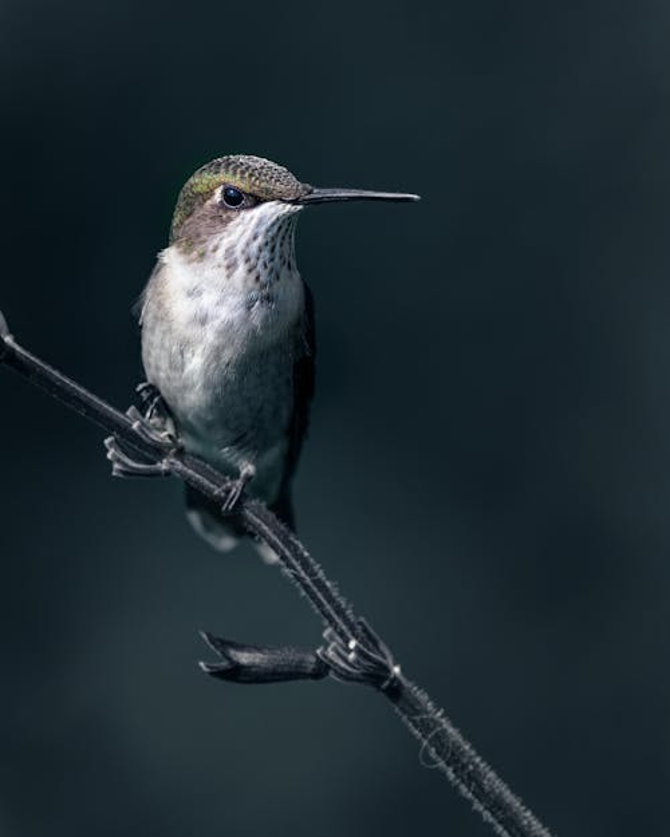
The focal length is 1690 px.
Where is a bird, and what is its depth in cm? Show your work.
Position in the image: (235, 331)
Edge pixels: (227, 548), (243, 154)
Size in pixels = √((243 − 227)² + (548 − 154)²) = 394 px
True size ≈ 6.6 cm
Depth = focal length × true size / size in pixels = 1690 × 6.6 / 394 = 28.3 cm
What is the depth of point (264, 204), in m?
0.253
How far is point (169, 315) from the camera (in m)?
0.286
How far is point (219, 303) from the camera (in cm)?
27.4
